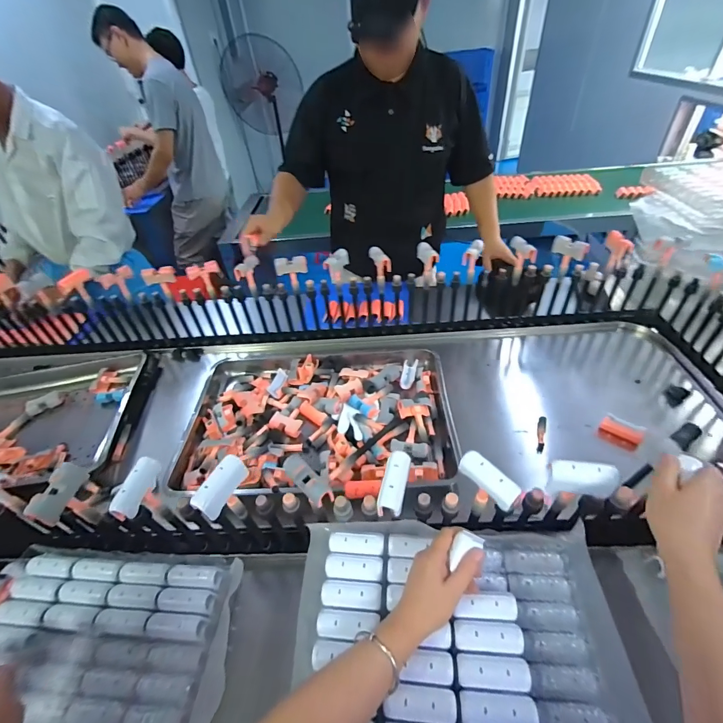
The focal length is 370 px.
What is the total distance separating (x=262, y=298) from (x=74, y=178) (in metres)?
0.705

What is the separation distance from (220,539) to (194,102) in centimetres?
229.1

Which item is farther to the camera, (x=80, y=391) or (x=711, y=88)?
(x=711, y=88)

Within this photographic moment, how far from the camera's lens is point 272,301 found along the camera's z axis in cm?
102.7

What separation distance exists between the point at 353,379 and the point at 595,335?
0.745m

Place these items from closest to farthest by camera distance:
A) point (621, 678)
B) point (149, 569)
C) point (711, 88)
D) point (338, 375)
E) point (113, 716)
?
point (621, 678)
point (113, 716)
point (149, 569)
point (338, 375)
point (711, 88)

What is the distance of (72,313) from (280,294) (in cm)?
61.3

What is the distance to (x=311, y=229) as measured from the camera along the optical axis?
1278 millimetres

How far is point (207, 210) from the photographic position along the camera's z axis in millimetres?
2218

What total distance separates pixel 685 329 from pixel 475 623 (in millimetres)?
910

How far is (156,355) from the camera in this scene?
108.4cm

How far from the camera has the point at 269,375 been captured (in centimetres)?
99.2

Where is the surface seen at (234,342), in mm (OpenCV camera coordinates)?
(-392, -58, 1143)

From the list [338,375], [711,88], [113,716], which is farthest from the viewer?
[711,88]

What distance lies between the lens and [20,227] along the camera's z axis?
1273 millimetres

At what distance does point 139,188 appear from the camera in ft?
6.805

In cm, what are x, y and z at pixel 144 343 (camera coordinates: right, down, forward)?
(-67.5, -5.5, 115.4)

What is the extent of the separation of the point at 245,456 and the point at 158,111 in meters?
1.958

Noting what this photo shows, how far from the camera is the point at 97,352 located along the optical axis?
1178mm

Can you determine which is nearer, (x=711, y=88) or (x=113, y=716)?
(x=113, y=716)

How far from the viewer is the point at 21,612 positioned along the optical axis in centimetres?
53.1

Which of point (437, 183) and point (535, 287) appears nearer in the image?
point (535, 287)

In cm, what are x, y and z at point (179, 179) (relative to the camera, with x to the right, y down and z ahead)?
(-100.5, -100.8, 205.3)
